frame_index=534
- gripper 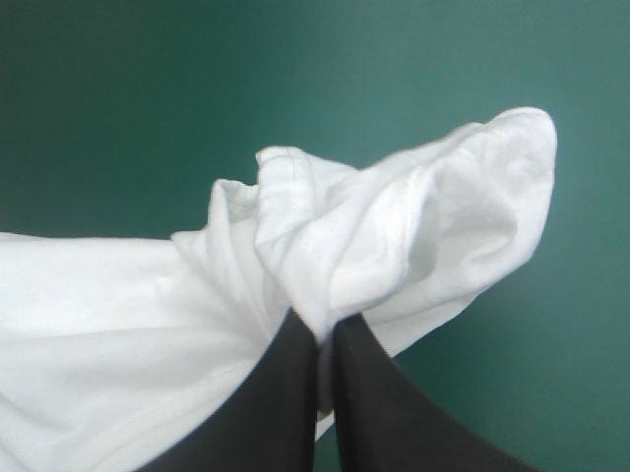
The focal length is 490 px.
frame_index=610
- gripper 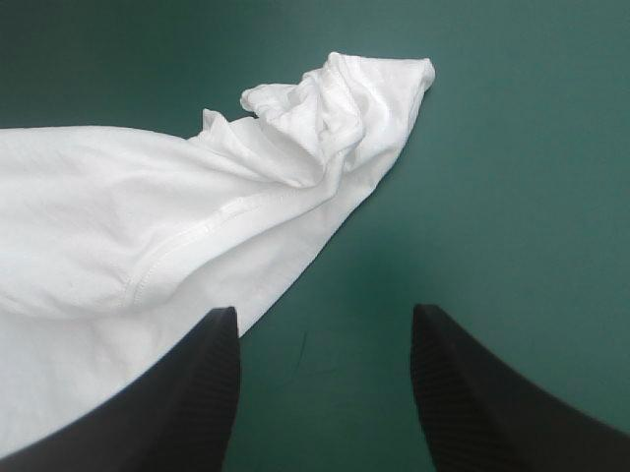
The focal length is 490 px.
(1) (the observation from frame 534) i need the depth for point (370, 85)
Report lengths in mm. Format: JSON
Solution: {"result_mm": 229}
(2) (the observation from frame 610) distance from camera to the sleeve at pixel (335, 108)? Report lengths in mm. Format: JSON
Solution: {"result_mm": 290}
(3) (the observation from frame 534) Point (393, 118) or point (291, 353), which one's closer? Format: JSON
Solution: {"result": "point (291, 353)"}
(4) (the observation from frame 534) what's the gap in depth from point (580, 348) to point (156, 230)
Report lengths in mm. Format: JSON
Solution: {"result_mm": 42}
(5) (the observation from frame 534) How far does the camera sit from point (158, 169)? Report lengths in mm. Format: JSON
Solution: {"result_mm": 243}
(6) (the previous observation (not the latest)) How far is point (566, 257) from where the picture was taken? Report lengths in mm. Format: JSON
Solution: {"result_mm": 203}
